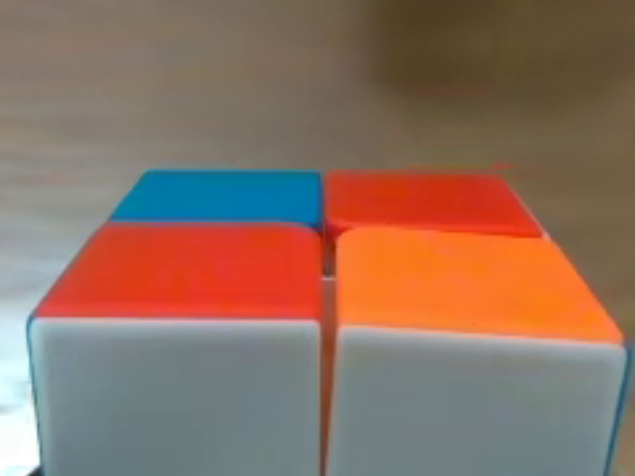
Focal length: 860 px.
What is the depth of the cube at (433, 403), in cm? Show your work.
Actual size ≈ 2.5 cm
Edge pixels: (330, 397), (615, 414)
Apparent size = √((615 - 330)² + (414 - 397)²) = 286 px
Depth = focal length · actual size / apparent size = 860 · 2.5 / 286 = 7.5 cm
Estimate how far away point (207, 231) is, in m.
0.093
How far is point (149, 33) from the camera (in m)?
0.196
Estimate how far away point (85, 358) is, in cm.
7.3
